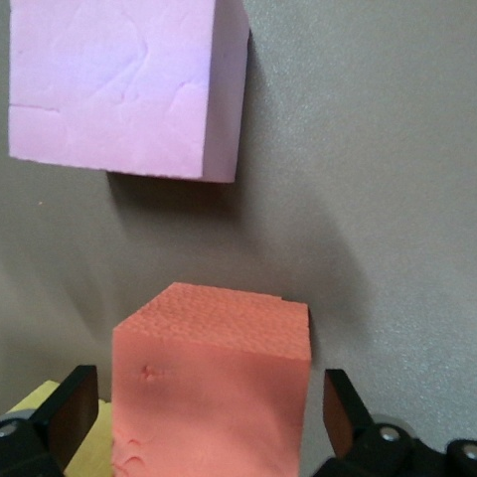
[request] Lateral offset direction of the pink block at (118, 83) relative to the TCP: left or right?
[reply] Left, judging by the image.
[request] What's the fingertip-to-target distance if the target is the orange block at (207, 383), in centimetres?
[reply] The fingertips are 5.6 centimetres from the orange block at (207, 383).
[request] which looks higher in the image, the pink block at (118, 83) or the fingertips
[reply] The pink block at (118, 83) is higher in the image.
